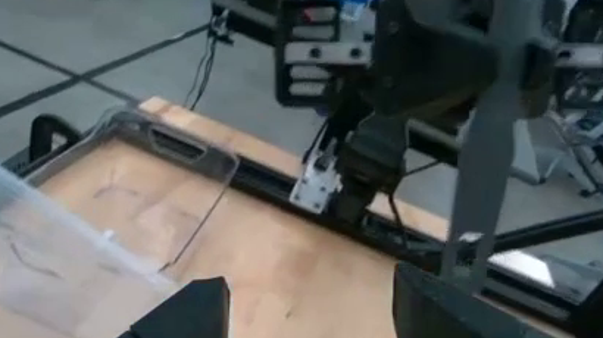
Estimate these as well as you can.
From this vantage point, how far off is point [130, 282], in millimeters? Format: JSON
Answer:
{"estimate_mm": 296}
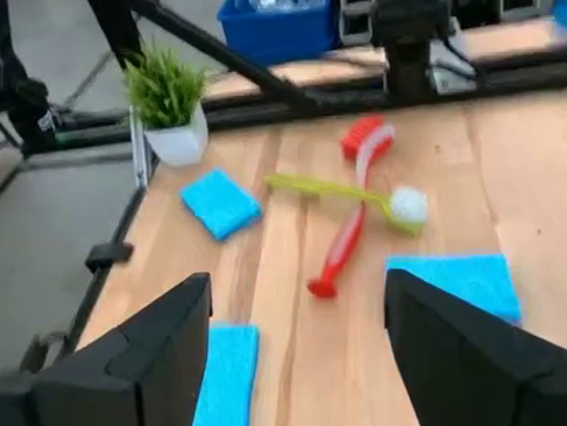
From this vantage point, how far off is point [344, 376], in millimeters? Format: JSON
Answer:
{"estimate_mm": 373}
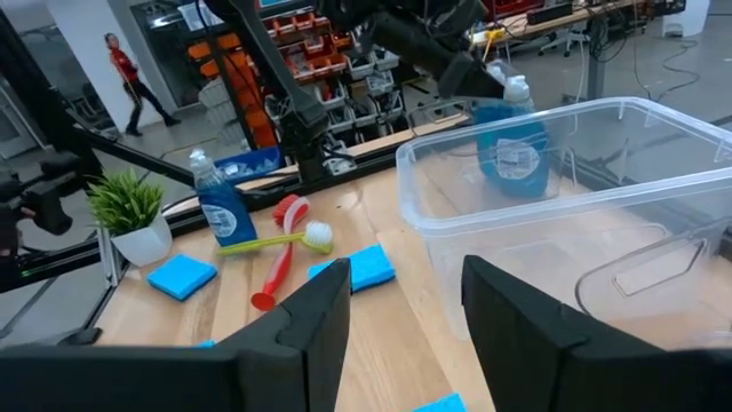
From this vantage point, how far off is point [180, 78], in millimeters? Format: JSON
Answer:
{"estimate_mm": 5281}
